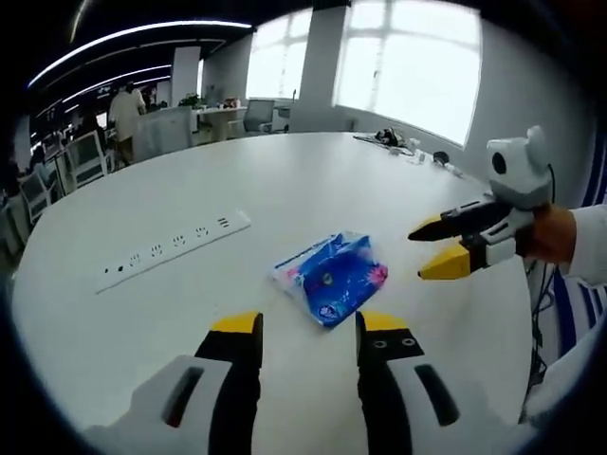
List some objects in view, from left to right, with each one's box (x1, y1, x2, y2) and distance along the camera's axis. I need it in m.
- white power strip: [96, 210, 250, 294], 0.295 m
- green potted plant: [178, 93, 203, 109], 2.322 m
- office chair: [228, 100, 275, 137], 2.472 m
- blue plastic package: [271, 232, 388, 327], 0.241 m

